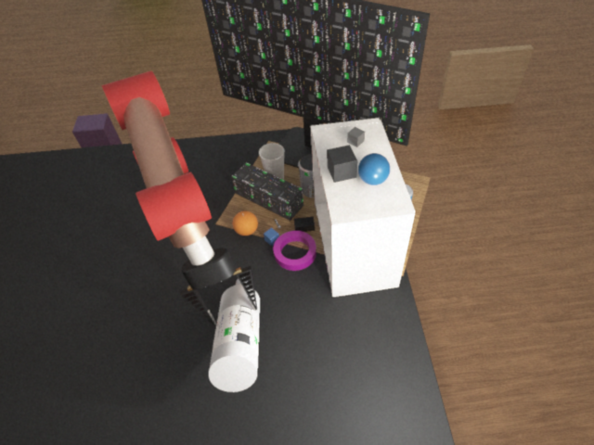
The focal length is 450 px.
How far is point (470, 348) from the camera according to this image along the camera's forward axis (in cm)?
171.2

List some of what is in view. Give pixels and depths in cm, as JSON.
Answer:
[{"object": "block", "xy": [304, 223], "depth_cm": 121.9}, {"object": "cube", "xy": [355, 136], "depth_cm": 99.7}, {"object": "cup", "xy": [273, 164], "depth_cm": 127.5}, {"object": "ball", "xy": [374, 169], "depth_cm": 89.0}]

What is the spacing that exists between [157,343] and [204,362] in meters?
0.125

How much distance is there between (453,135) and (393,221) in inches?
70.72

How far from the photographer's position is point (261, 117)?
268.0 cm

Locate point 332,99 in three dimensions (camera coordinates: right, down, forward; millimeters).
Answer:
(99, -337, 1231)

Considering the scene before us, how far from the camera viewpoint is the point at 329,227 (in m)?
1.215

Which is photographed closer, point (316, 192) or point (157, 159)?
point (157, 159)

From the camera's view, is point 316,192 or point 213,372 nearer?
point 213,372

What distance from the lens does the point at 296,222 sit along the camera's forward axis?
4.019 ft

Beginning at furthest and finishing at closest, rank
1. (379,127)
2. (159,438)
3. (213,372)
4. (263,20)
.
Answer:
(263,20) > (379,127) > (159,438) > (213,372)

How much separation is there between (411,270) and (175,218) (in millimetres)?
1357

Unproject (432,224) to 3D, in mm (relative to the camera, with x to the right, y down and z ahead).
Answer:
(641, 11, 2099)

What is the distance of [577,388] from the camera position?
5.200 ft

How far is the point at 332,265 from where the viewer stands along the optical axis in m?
0.991

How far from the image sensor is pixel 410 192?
1.118 m

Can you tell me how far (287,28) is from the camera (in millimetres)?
1132

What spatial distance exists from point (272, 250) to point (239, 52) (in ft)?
1.833
